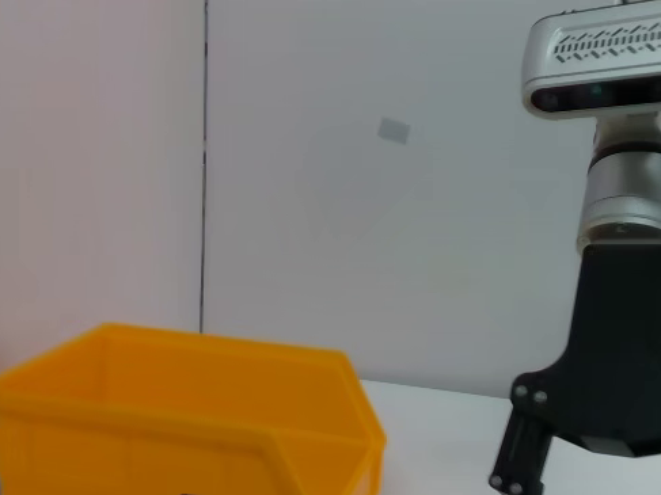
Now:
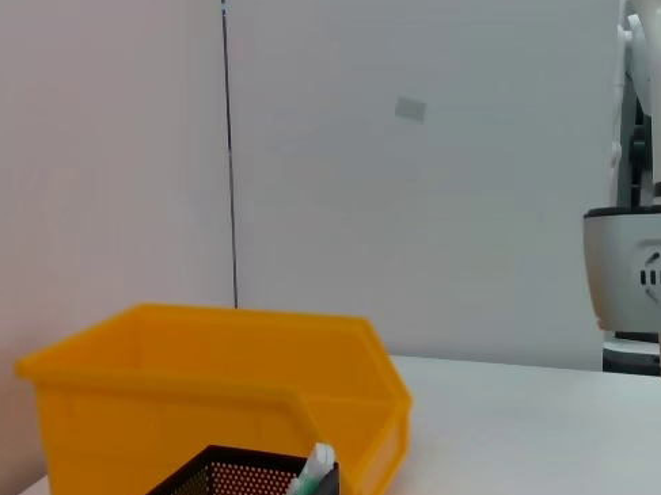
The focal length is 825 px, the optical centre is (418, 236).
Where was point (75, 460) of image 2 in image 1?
[33, 492]
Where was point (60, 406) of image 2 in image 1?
[20, 435]
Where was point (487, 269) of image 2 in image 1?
[463, 297]
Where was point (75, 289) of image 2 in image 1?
[38, 304]
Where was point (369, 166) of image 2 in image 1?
[349, 186]
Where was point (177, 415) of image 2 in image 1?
[145, 453]
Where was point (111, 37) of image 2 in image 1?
[92, 42]
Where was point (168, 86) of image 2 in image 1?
[147, 94]
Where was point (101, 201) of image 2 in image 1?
[70, 212]
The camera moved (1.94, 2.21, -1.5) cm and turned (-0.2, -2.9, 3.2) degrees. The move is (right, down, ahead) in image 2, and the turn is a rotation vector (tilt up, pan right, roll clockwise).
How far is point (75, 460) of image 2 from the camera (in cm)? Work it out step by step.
In image 1: (33, 492)
Lens distortion: small
With the camera's turn undone = (33, 492) rotated by (0.2, 2.9, -3.2) degrees = (97, 503)
Parallax in y = 503 - 460 = 43 px
Pixels from centre = 503 - 236 = 267 px
Depth = (focal length · move down - pixels from centre · move ahead) / parallax = (825 · 2.21 - 267 · (-1.5)) / 43 = (1823.25 - (-400.5)) / 43 = 2223.75 / 43 = 51.7 cm
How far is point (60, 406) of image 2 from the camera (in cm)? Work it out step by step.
In image 1: (20, 435)
Lens distortion: small
With the camera's turn undone = (20, 435) rotated by (0.2, 2.9, -3.2) degrees = (82, 448)
Parallax in y = 448 - 406 = 42 px
Pixels from centre = 448 - 236 = 212 px
Depth = (focal length · move down - pixels from centre · move ahead) / parallax = (825 · 2.21 - 212 · (-1.5)) / 42 = (1823.25 - (-318)) / 42 = 2141.25 / 42 = 51.0 cm
